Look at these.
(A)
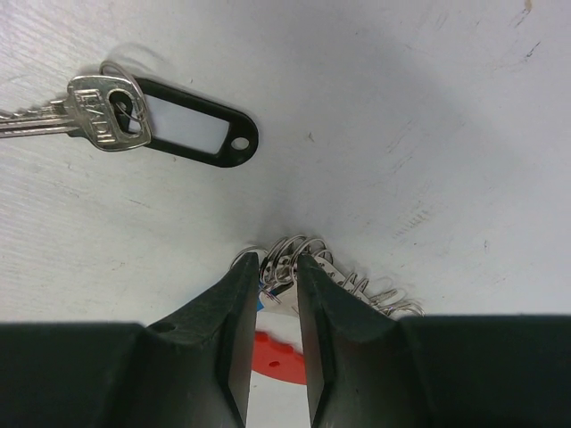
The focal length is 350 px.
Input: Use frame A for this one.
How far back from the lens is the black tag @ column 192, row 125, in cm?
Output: 11.6
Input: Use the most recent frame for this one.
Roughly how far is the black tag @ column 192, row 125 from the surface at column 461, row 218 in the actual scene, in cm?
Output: 13.8
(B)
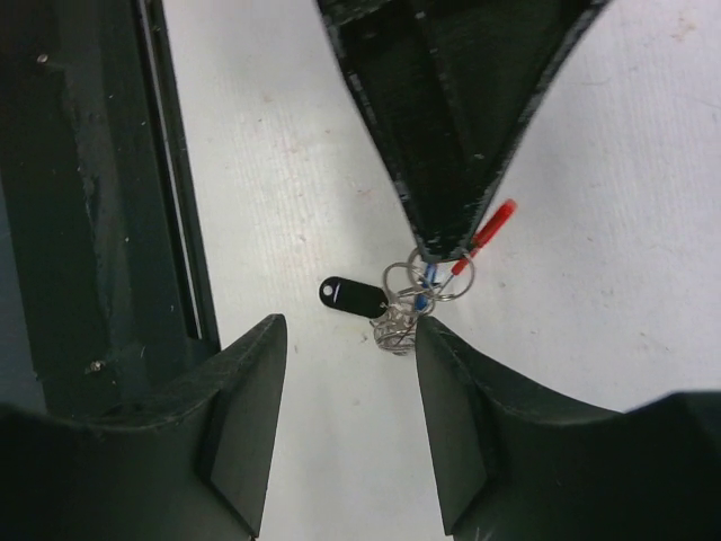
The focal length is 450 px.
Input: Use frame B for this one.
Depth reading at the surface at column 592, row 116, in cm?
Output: 29.3
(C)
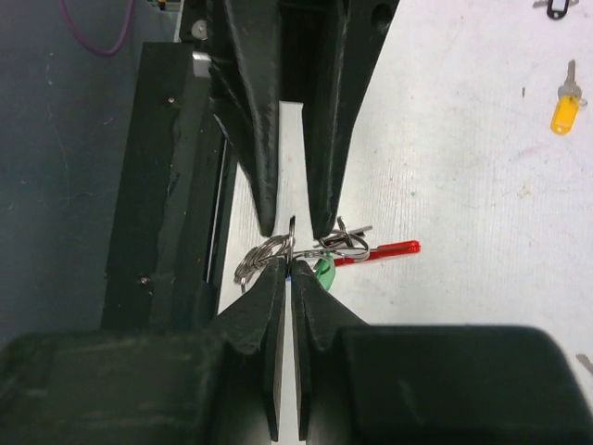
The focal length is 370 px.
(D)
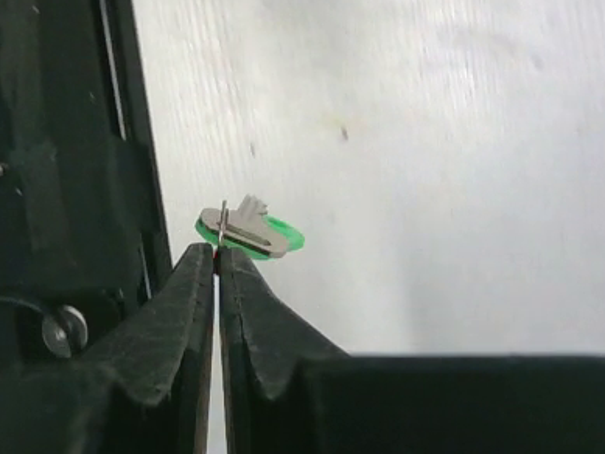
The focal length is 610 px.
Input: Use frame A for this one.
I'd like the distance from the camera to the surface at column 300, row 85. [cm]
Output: 11.4
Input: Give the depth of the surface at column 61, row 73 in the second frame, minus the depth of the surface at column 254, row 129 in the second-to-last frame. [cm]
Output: 21.8
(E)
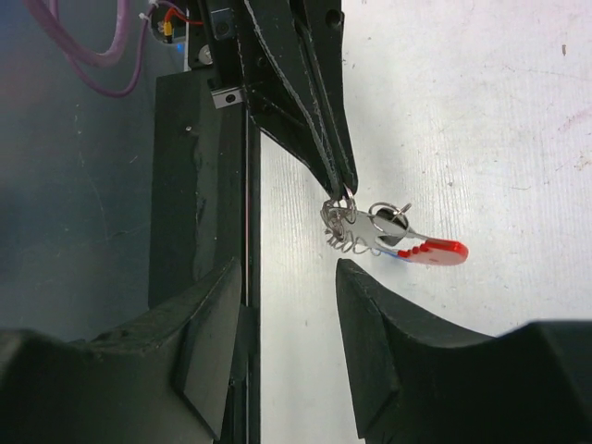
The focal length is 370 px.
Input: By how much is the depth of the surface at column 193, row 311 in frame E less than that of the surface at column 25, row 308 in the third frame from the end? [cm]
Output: 39.1
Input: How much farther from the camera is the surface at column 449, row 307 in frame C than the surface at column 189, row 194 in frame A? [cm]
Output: 28.3
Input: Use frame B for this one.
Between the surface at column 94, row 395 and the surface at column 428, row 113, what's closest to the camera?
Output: surface at column 428, row 113
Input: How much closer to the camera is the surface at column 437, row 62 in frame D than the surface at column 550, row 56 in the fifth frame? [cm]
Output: 6.8
